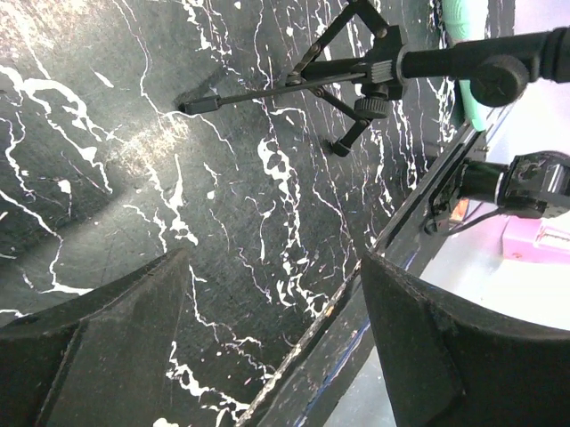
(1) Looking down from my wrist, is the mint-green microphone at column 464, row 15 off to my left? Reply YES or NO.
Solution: NO
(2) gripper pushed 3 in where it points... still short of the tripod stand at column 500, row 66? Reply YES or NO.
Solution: NO
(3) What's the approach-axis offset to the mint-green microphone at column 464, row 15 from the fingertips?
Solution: 337 mm
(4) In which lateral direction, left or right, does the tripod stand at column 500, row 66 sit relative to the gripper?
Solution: Right
